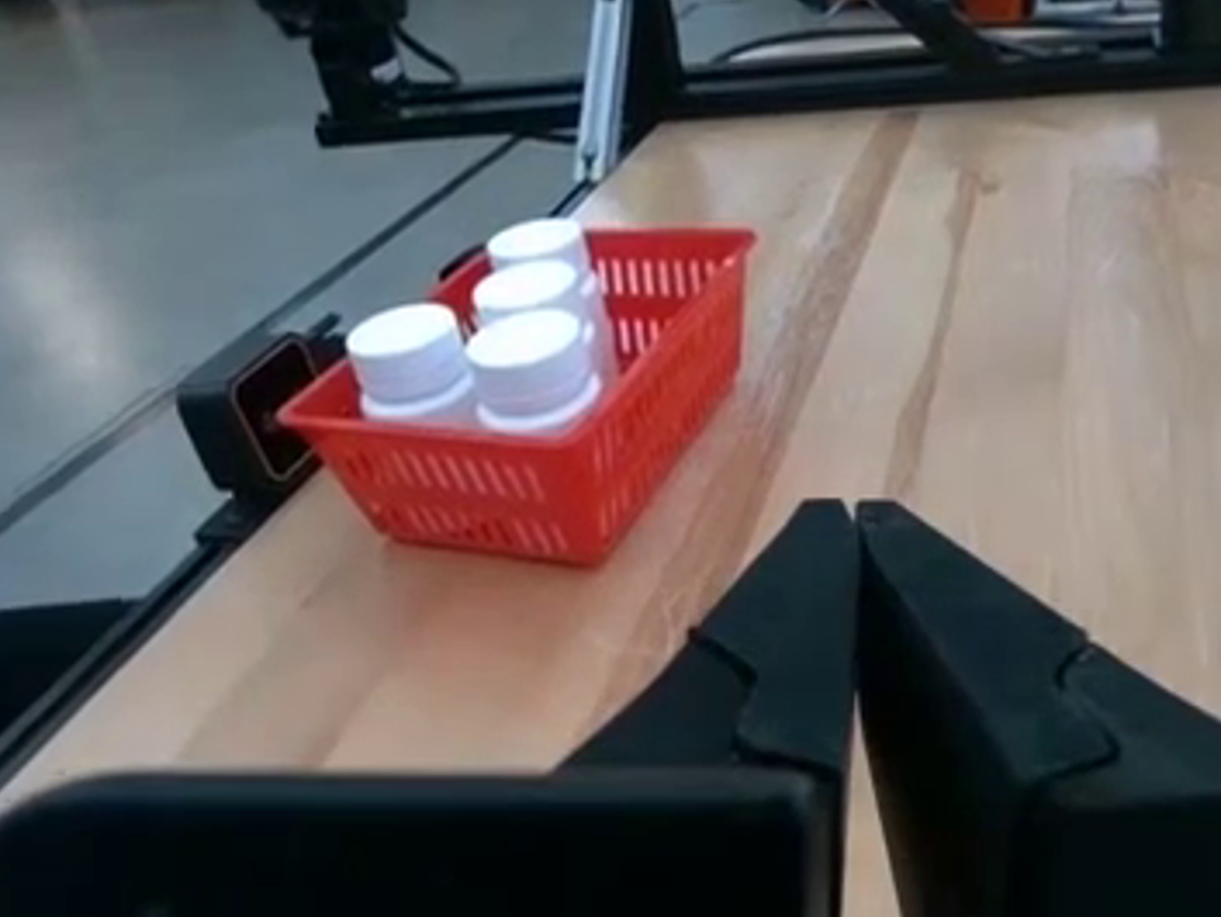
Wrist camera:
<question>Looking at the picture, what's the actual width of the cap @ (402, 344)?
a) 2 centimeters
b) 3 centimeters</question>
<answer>b</answer>
